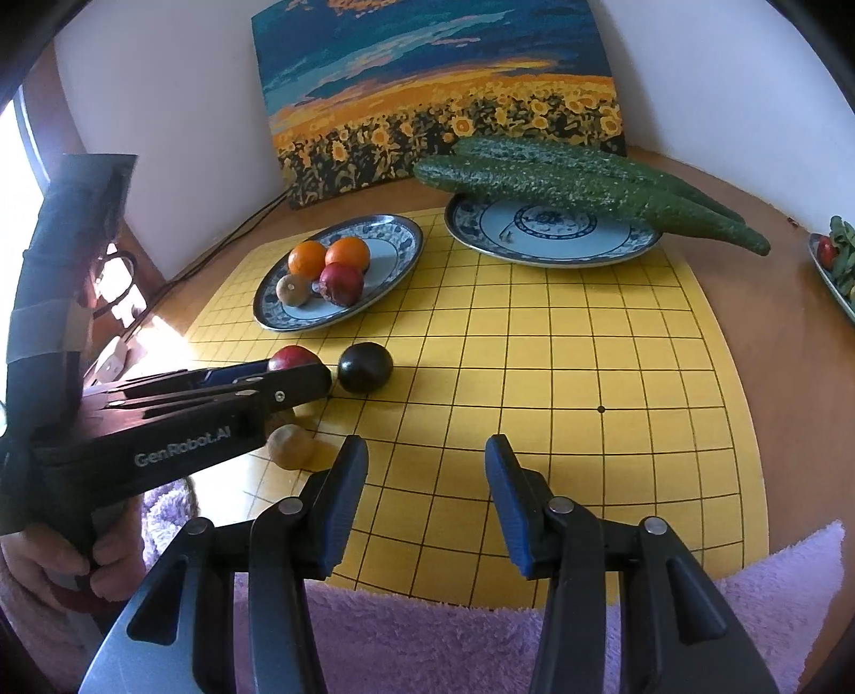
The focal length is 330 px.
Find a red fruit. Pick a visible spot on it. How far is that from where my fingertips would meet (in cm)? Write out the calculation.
Where the fingertips would meet: at (432, 449), depth ≈ 12.9 cm
Red fruit: at (340, 285), depth ≈ 20.3 cm
Ahead = object depth − fingertip depth = 20.3 − 12.9 = 7.4 cm
Right of the fingertips ≈ -5.9 cm
Down from the fingertips ≈ -8.4 cm
Distance = √(ahead² + right² + down²) = √(7.4² + (-5.9)² + (-8.4)²) = 12.7 cm
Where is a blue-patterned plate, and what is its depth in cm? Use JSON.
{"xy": [393, 237], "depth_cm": 26.5}
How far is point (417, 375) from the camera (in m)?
0.17
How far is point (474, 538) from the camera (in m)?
0.11
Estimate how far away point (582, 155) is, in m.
0.20
